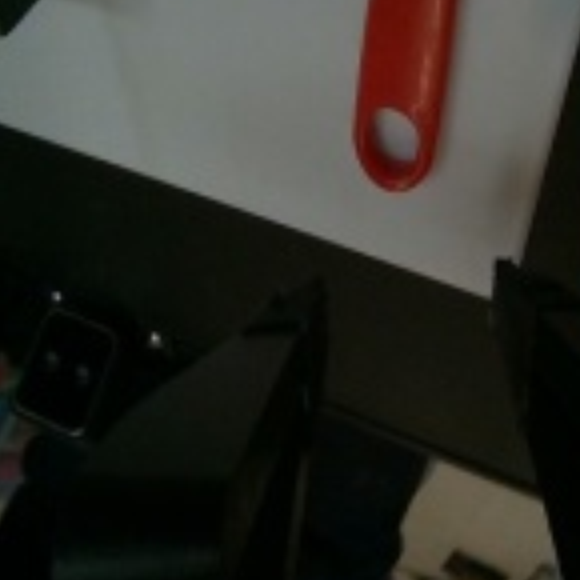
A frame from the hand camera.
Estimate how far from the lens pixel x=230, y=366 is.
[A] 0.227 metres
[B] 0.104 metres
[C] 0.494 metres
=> B
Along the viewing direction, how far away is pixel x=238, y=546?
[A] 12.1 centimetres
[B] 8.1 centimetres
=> B
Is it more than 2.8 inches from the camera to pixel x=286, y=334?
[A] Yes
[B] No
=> A
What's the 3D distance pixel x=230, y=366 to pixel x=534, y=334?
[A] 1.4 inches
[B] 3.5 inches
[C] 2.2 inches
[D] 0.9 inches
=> C
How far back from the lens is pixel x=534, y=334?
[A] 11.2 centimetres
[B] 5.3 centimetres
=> A
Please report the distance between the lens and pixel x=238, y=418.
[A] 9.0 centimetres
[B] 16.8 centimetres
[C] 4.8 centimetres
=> A
